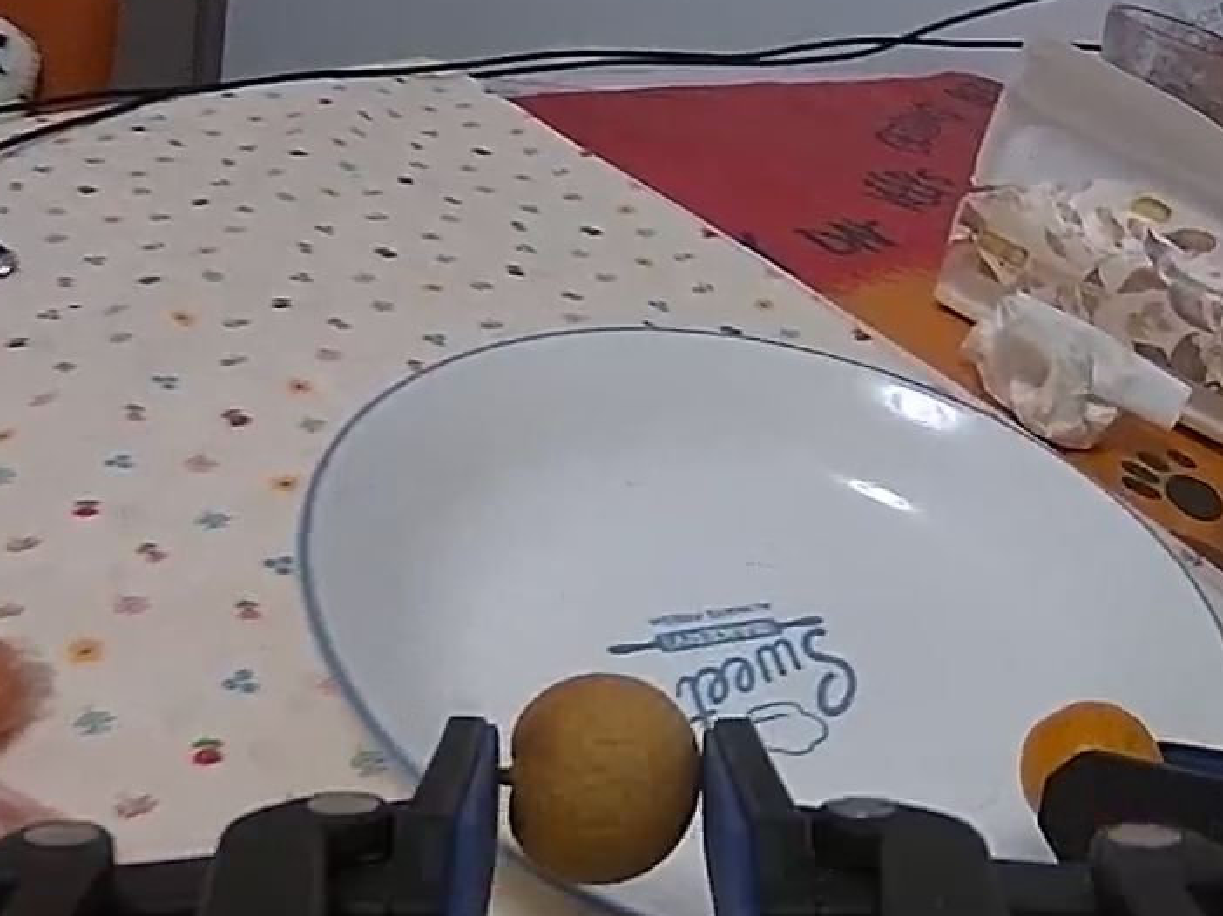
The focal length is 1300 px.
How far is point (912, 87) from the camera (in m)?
0.83
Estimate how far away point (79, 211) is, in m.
0.45
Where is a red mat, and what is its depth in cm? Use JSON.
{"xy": [779, 152], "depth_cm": 64.3}
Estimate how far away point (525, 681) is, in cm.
27.5
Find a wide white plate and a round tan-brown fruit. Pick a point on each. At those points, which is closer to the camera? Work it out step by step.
Wide white plate: pixel (570, 483), depth ≈ 32.5 cm
Round tan-brown fruit: pixel (605, 800), depth ≈ 15.0 cm
Compare the depths: 15.0 < 32.5
Answer: round tan-brown fruit
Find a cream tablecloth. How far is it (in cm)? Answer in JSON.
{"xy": [65, 396], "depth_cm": 34.0}
